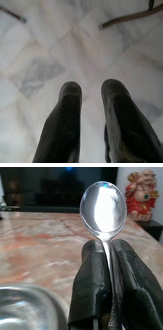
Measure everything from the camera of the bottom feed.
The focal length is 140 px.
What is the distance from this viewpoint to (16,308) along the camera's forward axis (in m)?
0.188

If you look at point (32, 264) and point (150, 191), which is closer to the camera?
point (32, 264)

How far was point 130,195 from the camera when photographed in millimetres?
1233

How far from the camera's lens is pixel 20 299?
0.189 metres

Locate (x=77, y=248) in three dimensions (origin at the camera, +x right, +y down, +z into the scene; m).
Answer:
(-0.013, 0.002, 0.410)

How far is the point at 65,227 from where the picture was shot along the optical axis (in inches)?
22.63

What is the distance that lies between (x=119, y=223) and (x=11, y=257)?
0.331 m

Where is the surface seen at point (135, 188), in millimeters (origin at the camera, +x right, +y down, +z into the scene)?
(481, -530, 1196)

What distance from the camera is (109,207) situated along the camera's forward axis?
0.114m

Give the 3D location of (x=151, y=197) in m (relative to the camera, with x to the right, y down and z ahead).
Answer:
(0.628, -0.462, 1.211)

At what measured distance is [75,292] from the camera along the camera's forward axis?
6.7 cm

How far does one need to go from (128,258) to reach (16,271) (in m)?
0.297

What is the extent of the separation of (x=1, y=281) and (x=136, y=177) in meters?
1.314

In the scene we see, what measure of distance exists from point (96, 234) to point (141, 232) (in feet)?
1.594

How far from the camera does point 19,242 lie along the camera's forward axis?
17.48 inches

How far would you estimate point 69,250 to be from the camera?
0.400 m

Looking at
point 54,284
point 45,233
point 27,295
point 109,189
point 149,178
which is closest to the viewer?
point 109,189

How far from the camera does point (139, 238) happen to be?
0.486 meters

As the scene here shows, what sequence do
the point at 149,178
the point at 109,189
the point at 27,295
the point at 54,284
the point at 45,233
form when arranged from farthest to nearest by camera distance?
the point at 149,178, the point at 45,233, the point at 54,284, the point at 27,295, the point at 109,189

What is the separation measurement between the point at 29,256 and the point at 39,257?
29 mm

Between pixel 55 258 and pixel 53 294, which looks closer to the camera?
pixel 53 294

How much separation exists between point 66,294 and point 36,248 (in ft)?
0.671
